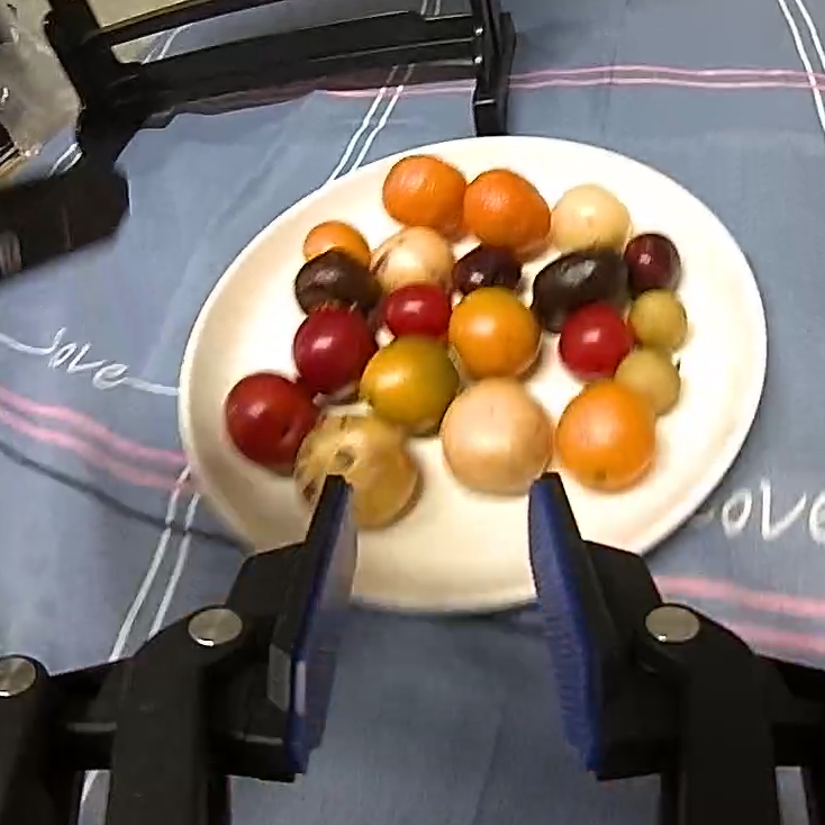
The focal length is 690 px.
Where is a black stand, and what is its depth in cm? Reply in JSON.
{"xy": [125, 96], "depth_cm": 53.4}
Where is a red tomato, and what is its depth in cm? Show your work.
Pixel: (594, 344)
Opposite edges: (571, 371), (616, 311)
Size in the image = √((616 - 571)² + (371 - 311)²) = 75 px
Actual size ≈ 3.1 cm
Depth = focal length · actual size / size in the image = 690 · 3.1 / 75 = 28.5 cm
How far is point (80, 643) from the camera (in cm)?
25.5
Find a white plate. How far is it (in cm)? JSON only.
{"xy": [455, 552], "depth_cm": 24.8}
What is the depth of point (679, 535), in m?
0.237
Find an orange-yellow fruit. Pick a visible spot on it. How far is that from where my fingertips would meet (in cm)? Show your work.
Where the fingertips would meet: at (450, 510), depth ≈ 12.9 cm
Orange-yellow fruit: at (606, 441), depth ≈ 23.5 cm
Ahead = object depth - fingertip depth = 23.5 - 12.9 = 10.6 cm
Right of the fingertips ≈ 5.6 cm
Down from the fingertips ≈ 0.6 cm
Total distance = √(ahead² + right² + down²) = √(10.6² + 5.6² + 0.6²) = 12.0 cm
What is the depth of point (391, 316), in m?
0.303
